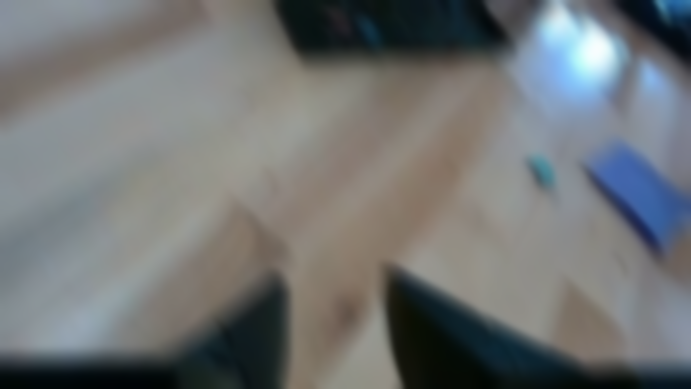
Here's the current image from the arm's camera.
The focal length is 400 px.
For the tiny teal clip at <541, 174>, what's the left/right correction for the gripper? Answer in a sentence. It's 15.4 cm to the right.
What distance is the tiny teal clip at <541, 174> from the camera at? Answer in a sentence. Its depth is about 27.3 cm.
